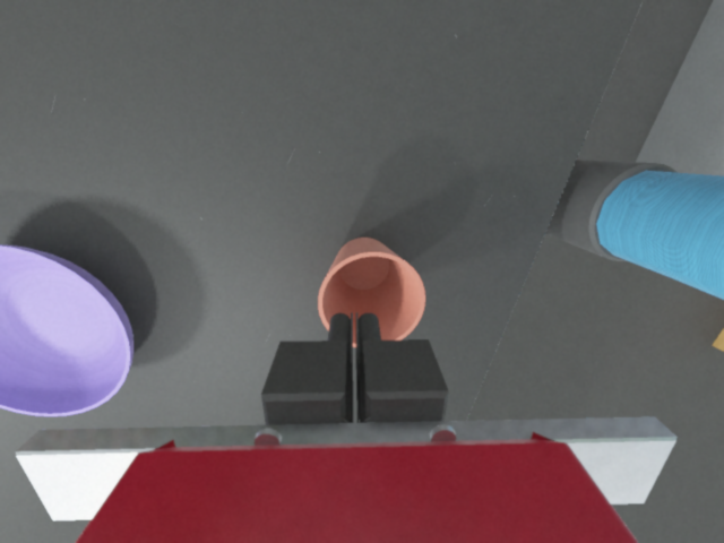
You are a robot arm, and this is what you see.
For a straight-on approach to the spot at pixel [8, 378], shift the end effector 32cm left and 14cm down.
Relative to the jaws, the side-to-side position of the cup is 2cm right.
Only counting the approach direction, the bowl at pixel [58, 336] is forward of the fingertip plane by 18cm.
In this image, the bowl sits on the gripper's left.
